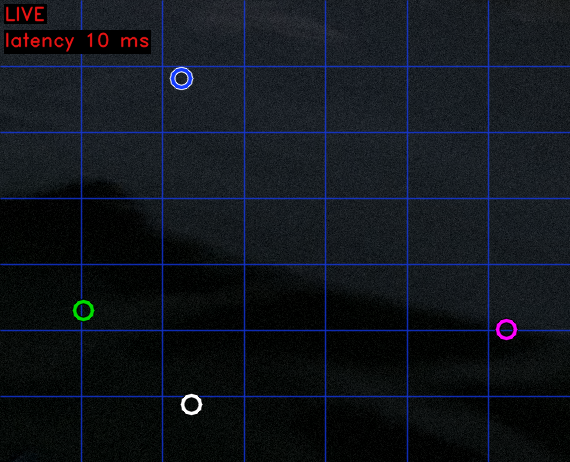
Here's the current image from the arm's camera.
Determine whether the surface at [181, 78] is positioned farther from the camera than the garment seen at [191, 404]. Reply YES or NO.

YES

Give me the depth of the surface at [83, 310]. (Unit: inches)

approximately 8.6 in

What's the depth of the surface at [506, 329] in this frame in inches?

approximately 8.5 in

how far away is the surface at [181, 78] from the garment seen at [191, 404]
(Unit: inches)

approximately 9.1 in

